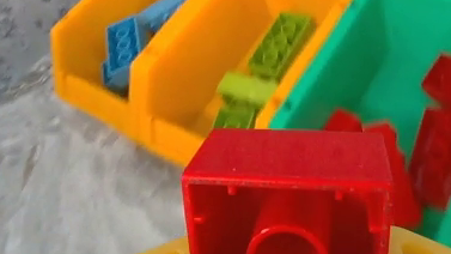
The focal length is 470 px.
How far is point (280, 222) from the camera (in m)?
0.07
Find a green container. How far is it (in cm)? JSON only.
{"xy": [401, 23], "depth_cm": 34.8}
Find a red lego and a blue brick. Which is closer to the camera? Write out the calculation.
Red lego: pixel (288, 206), depth ≈ 7.5 cm
Blue brick: pixel (153, 17), depth ≈ 45.1 cm
Compare the depths: 7.5 < 45.1
Closer to the camera: red lego
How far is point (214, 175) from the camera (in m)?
0.07
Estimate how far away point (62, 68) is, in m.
0.42
